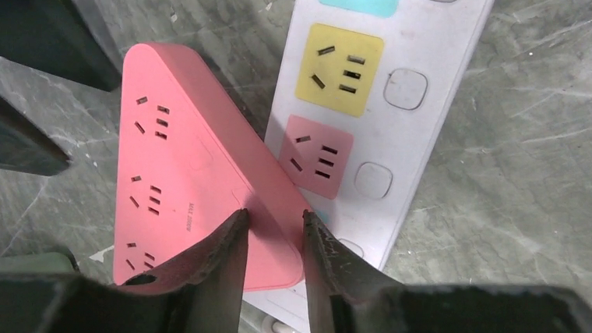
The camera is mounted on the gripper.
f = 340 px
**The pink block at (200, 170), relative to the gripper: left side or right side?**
Left.

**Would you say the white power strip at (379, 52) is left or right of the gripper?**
Right.

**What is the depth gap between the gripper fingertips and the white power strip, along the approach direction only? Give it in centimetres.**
Approximately 4.8 cm.

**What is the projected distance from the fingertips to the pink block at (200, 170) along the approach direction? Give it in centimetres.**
Approximately 1.9 cm.

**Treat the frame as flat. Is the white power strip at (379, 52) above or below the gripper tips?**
Above.

